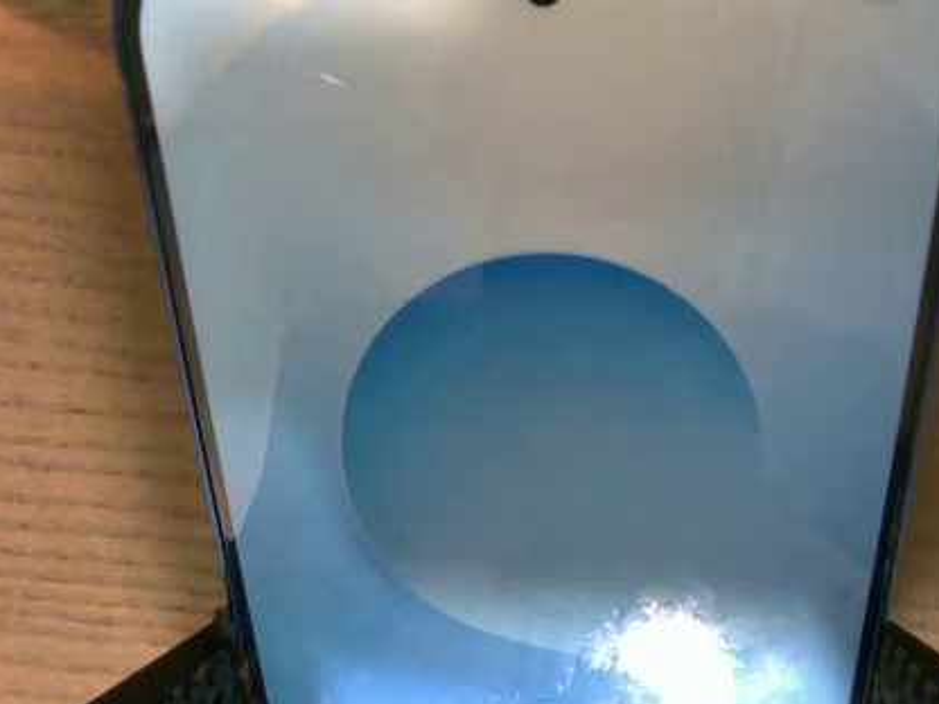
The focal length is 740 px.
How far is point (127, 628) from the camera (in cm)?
9.5
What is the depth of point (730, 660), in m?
0.09
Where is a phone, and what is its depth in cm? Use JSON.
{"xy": [551, 226], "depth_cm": 6.8}
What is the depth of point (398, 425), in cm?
7.5
